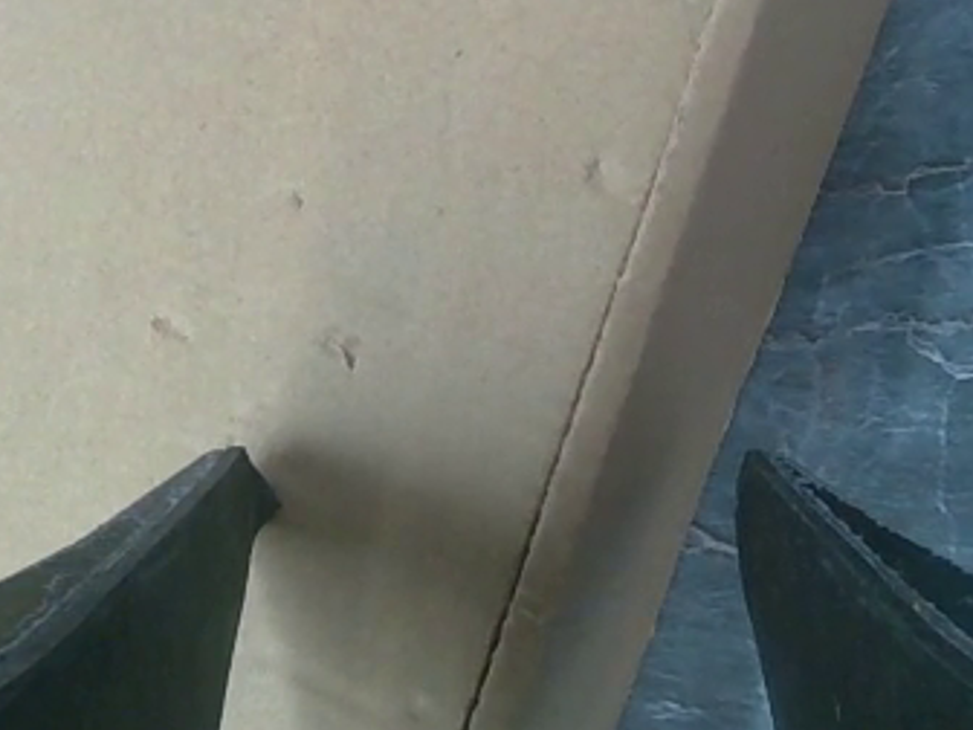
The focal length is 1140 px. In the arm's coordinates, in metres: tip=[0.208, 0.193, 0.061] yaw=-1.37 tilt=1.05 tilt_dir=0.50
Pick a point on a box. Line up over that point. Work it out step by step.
Box: at (152, 42)
Spot straight below the gripper: (495, 476)
Gap right in the image ≈ -0.049 m
Gap up in the image ≈ 0.063 m
Image right, in the arm's axes = (cos(yaw), sin(yaw)) = (cos(-1.37), sin(-1.37)) = (0.199, -0.980)
Image up, in the arm's axes = (-sin(yaw), cos(yaw)) = (0.980, 0.199)
Move = gap right * image right + gap up * image up = -0.049 * (0.199, -0.980) + 0.063 * (0.980, 0.199) = (0.052, 0.061) m
Target = tip + move = (0.208, 0.193) + (0.052, 0.061) = (0.260, 0.254) m
Length of the move = sqrt(0.052^2 + 0.061^2) = 0.080 m
Lined up to begin with (within 0.02 m)? 0.080 >= 0.02, so no
